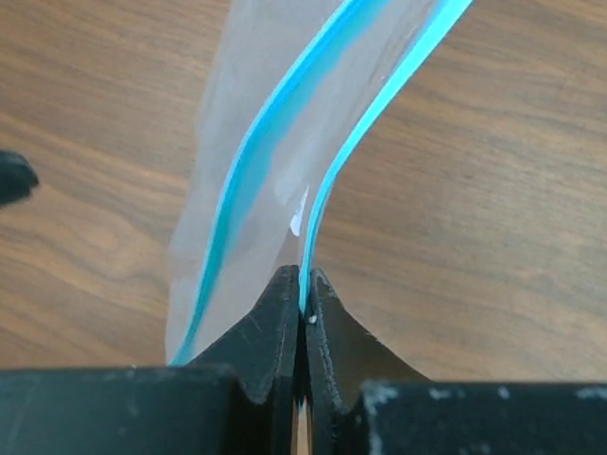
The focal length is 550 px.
From where the picture was taken, point (36,301) is about 40.5 cm away.
Point (367,133) is at a depth of 34.8 cm.
The distance of point (513,165) from point (550,246) is about 5.3 cm.
